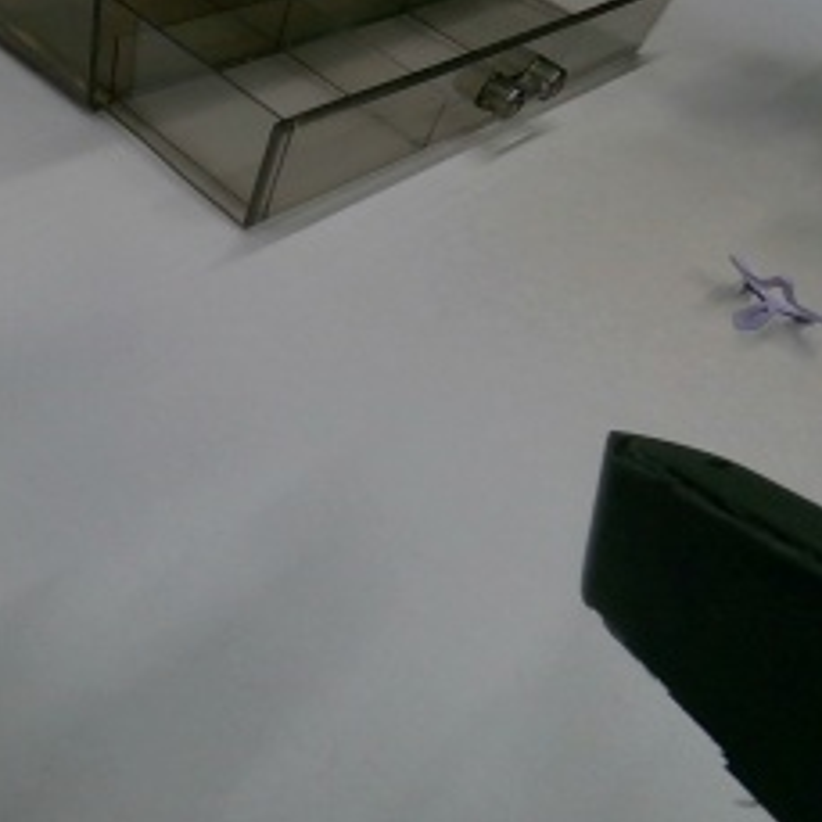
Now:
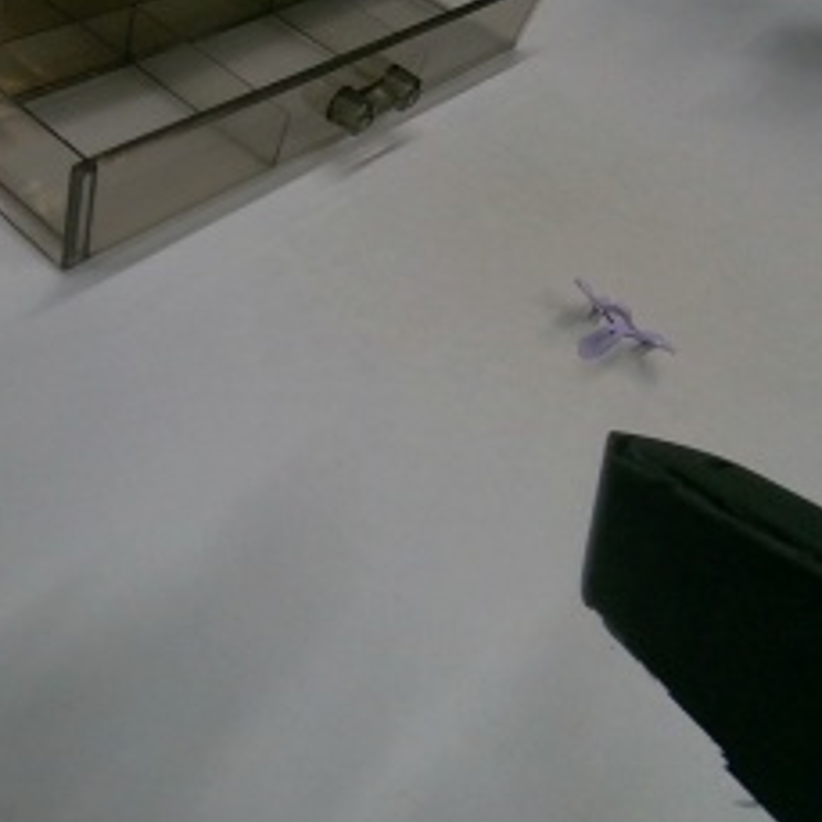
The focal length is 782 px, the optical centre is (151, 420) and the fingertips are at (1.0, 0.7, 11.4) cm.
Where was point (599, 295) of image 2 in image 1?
[754, 269]
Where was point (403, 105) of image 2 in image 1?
[546, 95]
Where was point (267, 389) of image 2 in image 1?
[442, 342]
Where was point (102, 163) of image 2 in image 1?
[297, 124]
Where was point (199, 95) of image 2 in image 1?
[347, 81]
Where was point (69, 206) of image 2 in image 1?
[264, 164]
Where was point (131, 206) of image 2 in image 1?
[306, 172]
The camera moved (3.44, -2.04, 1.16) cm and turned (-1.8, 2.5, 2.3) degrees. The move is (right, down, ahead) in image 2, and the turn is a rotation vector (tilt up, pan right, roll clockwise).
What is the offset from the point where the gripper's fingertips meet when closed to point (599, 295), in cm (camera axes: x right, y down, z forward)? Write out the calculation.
Same point in image 1: (754, 269)
Lens distortion: small
Without the rotation = (754, 269) rotated by (1.8, -2.5, -2.3) degrees = (698, 226)
Parallax in x = 698 − 599 = 99 px
Pixels from centre = 698 − 151 = 547 px
Depth = (focal length × move right − pixels from centre × move ahead) / parallax = (782 × 3.44 − 547 × 1.16) / 99 = (2690.08 − 634.52) / 99 = 2055.56 / 99 = 20.8 cm
Right of the camera = (x − centre x) × depth / focal length = (599 − 151) × 20.8 / 782 = 11.9 cm
Down from the camera = (y − centre y) × depth / focal length = (295 − 420) × 20.8 / 782 = -3.3 cm
From the fingertips = (right, down, depth) − fingertips = (11.9, -3.3, 20.8) − (1.0, 0.7, 11.4) = (10.9, -4.0, 9.4) cm
Between the fingers? no
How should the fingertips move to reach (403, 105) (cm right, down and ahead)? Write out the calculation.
Same point in image 1: (546, 95)
Lens distortion: small
Without the rotation = (546, 95) rotated by (1.8, -2.5, -2.3) degrees = (496, 58)
Parallax in x = 496 − 403 = 93 px
Pixels from centre = 496 − 151 = 345 px
Depth = (focal length × move right − pixels from centre × move ahead) / parallax = (782 × 3.44 − 345 × 1.16) / 93 = (2690.08 − 400.2) / 93 = 2289.88 / 93 = 24.6 cm
Right of the camera = (x − centre x) × depth / focal length = (403 − 151) × 24.6 / 782 = 7.9 cm
Down from the camera = (y − centre y) × depth / focal length = (105 − 420) × 24.6 / 782 = -9.9 cm
From the fingertips = (right, down, depth) − fingertips = (7.9, -9.9, 24.6) − (1.0, 0.7, 11.4) = (6.9, -10.6, 13.2) cm
Between the fingers? no
